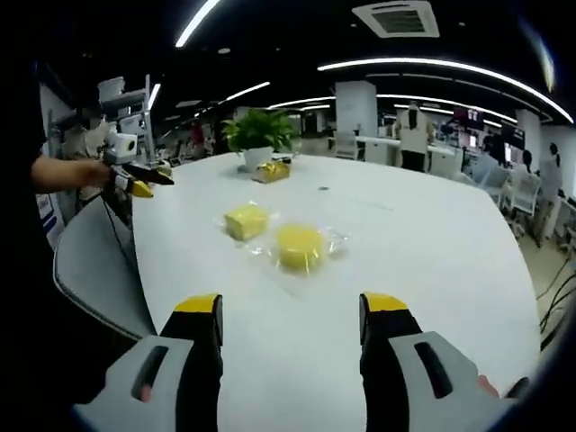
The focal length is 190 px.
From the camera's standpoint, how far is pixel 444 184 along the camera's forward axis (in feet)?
2.167

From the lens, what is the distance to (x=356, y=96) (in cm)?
441.9

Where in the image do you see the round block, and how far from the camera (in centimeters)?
(300, 247), 29.2 centimeters

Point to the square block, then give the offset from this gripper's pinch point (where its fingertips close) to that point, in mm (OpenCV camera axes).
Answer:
[246,220], offset (-98, -39, 250)

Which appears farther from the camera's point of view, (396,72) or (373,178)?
(396,72)

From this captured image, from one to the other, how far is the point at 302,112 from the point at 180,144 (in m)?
3.653

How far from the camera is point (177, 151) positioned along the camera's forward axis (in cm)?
446.6

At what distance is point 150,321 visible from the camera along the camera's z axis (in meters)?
0.197

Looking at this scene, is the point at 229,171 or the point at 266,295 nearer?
the point at 266,295

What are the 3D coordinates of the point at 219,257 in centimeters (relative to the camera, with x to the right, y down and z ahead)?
(-13.3, 8.6, 33.6)

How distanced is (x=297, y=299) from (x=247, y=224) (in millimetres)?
191

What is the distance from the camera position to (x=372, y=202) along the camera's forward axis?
51.4 cm

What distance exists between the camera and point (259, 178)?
2.548ft

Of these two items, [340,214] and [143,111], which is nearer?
[340,214]

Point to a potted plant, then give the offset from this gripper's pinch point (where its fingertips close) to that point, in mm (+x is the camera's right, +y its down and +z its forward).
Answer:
[258,130], offset (-155, -442, 707)

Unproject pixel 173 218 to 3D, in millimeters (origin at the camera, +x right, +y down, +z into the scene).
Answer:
(-365, 18, 520)

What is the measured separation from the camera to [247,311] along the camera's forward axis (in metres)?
0.224

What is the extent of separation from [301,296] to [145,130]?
268.6 cm

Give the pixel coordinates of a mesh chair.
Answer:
(100,261)

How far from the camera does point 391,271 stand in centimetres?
26.6

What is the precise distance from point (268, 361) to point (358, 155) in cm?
344.2
